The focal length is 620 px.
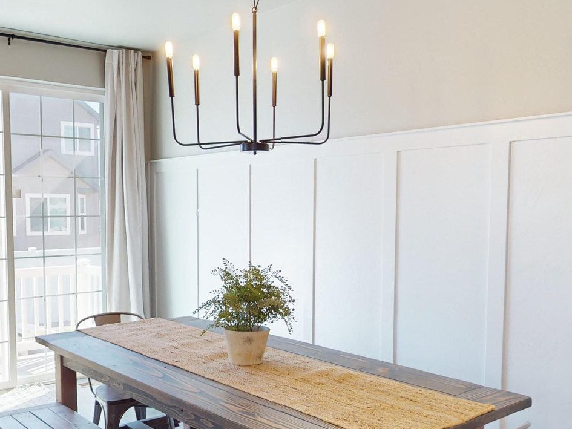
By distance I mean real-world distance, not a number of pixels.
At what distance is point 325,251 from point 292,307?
0.57 m

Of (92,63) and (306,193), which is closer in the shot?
(306,193)

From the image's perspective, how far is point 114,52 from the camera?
4.91 meters

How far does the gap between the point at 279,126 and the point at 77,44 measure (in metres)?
1.87

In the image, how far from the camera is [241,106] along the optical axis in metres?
4.24

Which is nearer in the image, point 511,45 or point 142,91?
point 511,45

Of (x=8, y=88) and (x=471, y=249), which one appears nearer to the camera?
(x=471, y=249)

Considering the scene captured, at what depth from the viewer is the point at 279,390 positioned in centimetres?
219

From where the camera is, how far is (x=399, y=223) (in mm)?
3407

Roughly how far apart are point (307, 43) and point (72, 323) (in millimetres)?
2830

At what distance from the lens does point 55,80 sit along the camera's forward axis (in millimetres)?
4710

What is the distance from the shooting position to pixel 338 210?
3.71 metres

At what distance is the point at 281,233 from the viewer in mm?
4088

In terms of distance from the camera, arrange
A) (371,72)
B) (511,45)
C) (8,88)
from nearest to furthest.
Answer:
(511,45), (371,72), (8,88)

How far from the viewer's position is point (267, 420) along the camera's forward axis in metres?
1.91

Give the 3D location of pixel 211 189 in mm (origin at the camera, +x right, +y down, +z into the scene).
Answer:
(-564, -185, 4621)

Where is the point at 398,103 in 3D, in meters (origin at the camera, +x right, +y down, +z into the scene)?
(0.59, -0.59, 3.47)

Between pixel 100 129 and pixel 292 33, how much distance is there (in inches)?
76.2

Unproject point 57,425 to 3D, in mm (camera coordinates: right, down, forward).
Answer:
(-1012, 932, 2620)

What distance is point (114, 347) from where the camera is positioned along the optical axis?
2.83 metres

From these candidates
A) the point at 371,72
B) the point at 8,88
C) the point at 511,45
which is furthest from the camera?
the point at 8,88

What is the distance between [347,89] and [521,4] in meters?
1.03

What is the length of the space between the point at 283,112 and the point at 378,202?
3.15ft
